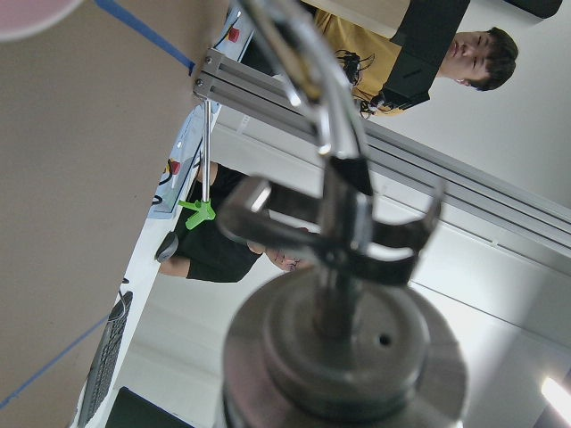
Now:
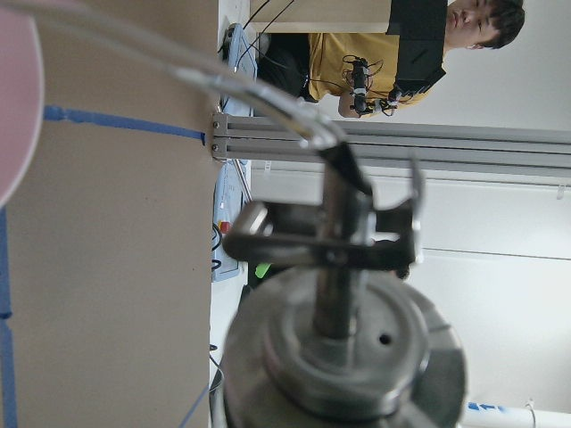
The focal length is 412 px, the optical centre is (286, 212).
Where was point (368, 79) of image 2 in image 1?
[358, 73]
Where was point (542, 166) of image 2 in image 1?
[491, 212]
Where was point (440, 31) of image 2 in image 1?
[439, 58]
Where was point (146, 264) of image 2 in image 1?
[94, 174]
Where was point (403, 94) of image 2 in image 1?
[385, 104]
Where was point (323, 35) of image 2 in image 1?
[330, 16]
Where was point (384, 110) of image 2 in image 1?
[362, 111]
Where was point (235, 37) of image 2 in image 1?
out of view
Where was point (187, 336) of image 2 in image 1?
[107, 262]
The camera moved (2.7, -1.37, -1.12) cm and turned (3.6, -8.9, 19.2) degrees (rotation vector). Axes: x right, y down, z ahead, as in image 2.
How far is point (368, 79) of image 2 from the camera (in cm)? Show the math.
In image 1: (358, 73)
Lens distortion: small
Without the rotation = (358, 73) rotated by (-3.6, 8.9, -19.2) degrees = (376, 70)
Parallax in y = 70 - 79 = -9 px, too small to triangulate
Depth ≈ 152.9 cm
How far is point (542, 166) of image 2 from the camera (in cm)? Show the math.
In image 1: (491, 212)
Lens distortion: small
Without the rotation = (491, 212) rotated by (-3.6, 8.9, -19.2) degrees = (568, 154)
Parallax in x = 568 - 542 = 26 px
Pixels from centre = 568 - 286 = 282 px
Depth = (focal length * move right - pixels from centre * move ahead) / parallax = (412 * 2.7 - 282 * (-1.12)) / 26 = (1112.4 - (-315.84)) / 26 = 1428.24 / 26 = 54.9 cm
